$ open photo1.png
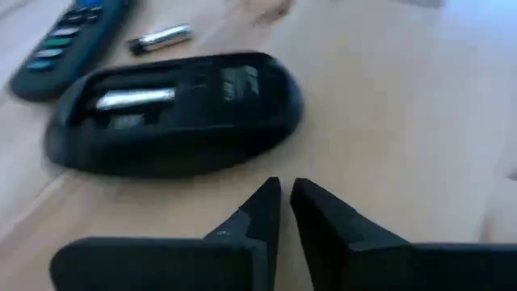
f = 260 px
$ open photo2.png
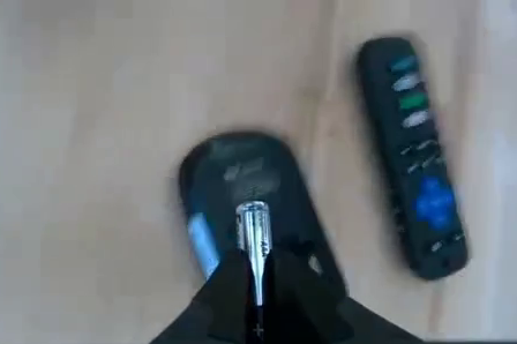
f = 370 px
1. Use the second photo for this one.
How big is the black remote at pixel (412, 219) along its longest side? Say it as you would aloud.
Fourteen centimetres
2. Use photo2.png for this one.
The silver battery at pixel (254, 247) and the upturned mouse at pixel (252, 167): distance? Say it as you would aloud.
Eight centimetres
